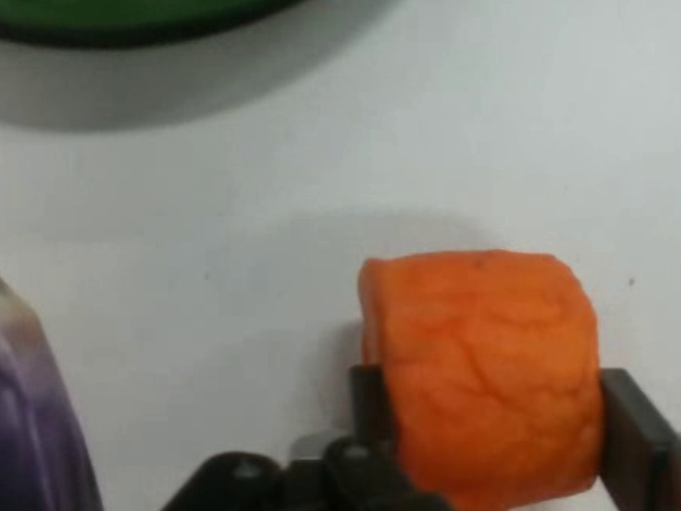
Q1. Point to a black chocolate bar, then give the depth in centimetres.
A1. Not in frame.

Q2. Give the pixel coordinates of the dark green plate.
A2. x=158, y=16

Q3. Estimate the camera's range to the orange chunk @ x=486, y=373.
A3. 16.8 cm.

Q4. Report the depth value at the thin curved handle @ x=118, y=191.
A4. Not in view.

